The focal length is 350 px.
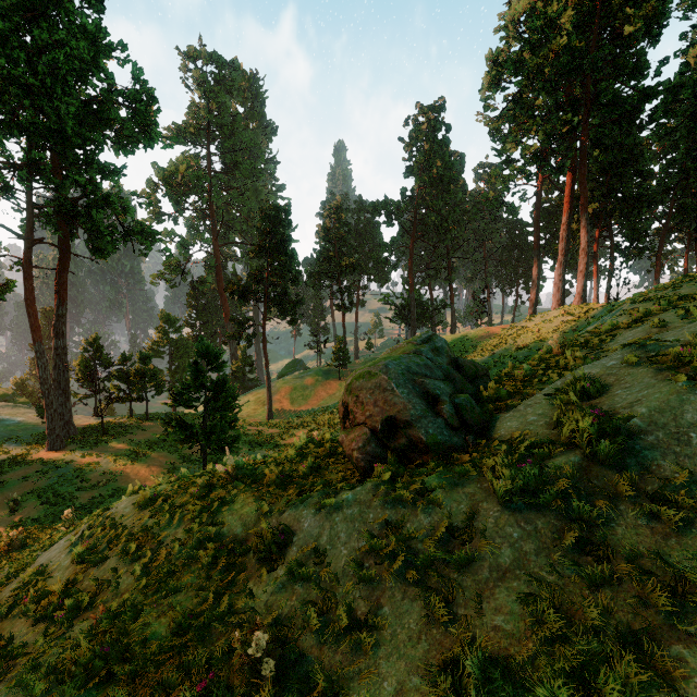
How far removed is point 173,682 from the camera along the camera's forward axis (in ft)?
13.8

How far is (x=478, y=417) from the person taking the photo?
7.45 meters

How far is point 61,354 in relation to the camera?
27.1 meters

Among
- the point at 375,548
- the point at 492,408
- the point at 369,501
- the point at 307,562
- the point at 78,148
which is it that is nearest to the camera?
the point at 375,548

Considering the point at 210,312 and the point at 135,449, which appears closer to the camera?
the point at 135,449

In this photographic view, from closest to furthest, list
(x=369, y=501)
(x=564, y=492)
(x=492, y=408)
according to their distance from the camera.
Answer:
(x=564, y=492) → (x=369, y=501) → (x=492, y=408)

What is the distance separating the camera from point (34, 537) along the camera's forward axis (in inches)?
585

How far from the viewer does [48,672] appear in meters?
4.50

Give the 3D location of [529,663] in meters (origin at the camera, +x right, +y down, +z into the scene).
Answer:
(1.64, 2.85, 3.15)

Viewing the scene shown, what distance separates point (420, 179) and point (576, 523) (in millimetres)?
50777

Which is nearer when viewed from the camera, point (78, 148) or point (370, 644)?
point (370, 644)

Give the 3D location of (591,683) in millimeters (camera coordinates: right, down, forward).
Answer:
(1959, 2695, 2805)

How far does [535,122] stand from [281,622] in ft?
117

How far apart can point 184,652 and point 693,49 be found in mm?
39219

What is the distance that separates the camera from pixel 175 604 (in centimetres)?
521

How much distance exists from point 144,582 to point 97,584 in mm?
1348

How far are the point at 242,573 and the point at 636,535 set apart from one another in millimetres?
5383

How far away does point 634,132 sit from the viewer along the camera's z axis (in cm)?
2872

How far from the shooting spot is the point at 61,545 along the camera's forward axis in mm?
8594

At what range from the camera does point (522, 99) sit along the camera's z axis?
116ft

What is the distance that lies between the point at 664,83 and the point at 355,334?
165 ft

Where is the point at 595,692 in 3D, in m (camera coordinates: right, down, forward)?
(1.96, 2.73, 2.77)

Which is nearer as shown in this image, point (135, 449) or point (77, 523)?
point (77, 523)
